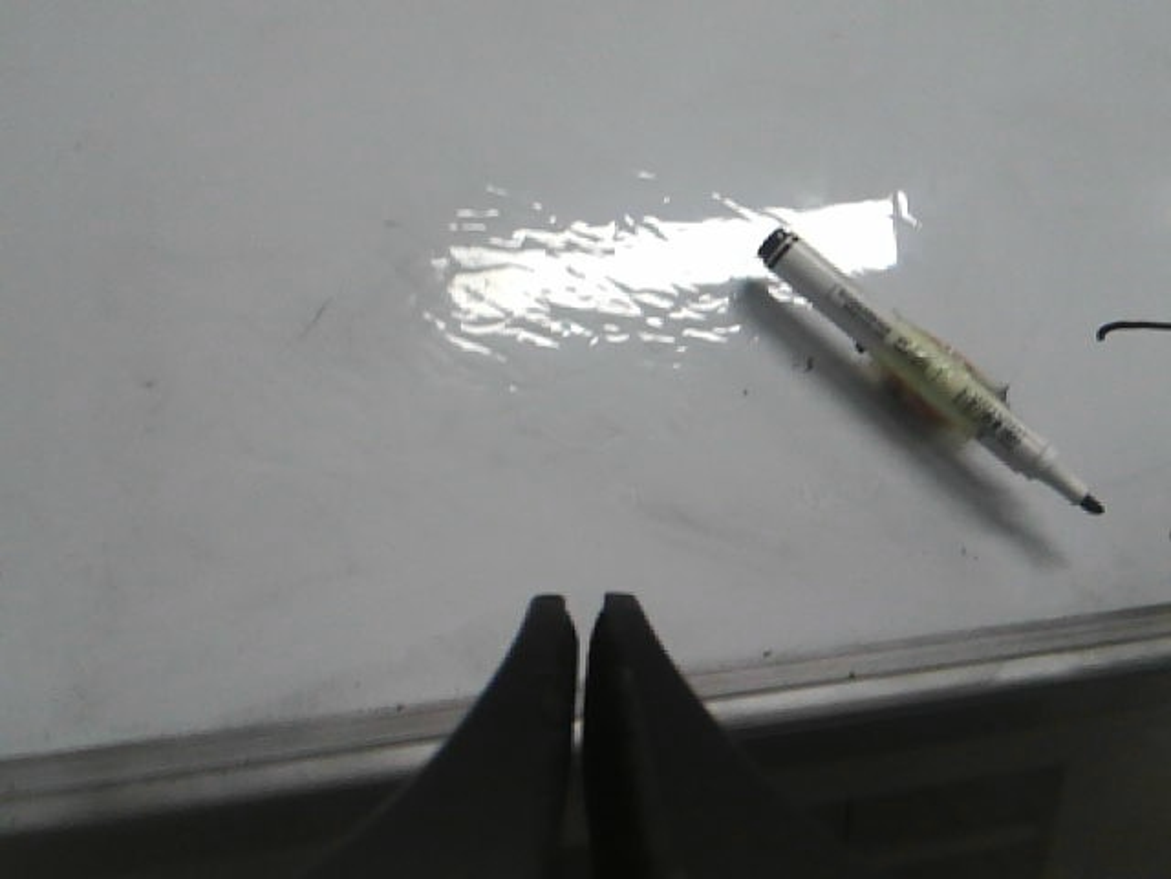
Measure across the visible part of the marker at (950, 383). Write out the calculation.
Physical size ~ 13.0 cm
Edge pixels: (763, 243), (1088, 487)
Apparent size = sqrt((1088 - 763)**2 + (487 - 243)**2) = 406 px
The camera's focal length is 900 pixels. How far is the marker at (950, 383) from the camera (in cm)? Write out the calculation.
Distance = focal length * physical size / apparent size = 900 * 13.0 / 406 = 28.8 cm
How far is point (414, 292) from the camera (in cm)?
29.9
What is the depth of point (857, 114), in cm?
35.5
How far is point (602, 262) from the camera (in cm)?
31.4
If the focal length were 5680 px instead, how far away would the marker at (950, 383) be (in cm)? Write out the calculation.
Distance = focal length * physical size / apparent size = 5680 * 13.0 / 406 = 181.9 cm
